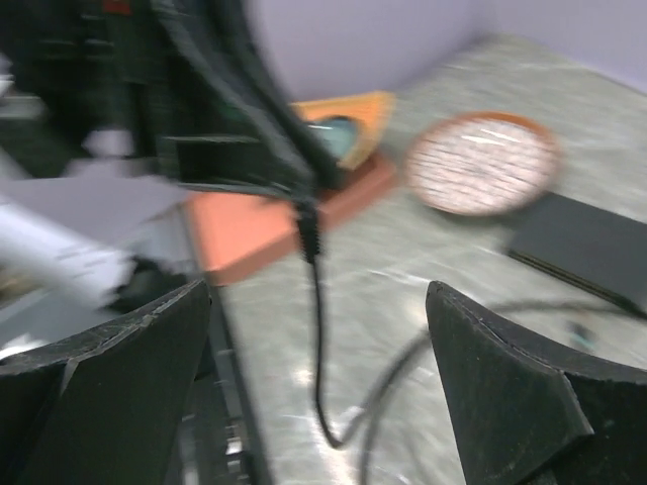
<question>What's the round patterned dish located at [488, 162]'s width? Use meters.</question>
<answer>Approximately 0.210 meters.</answer>
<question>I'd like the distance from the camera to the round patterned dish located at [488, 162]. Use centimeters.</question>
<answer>Looks like 59.7 centimeters.</answer>
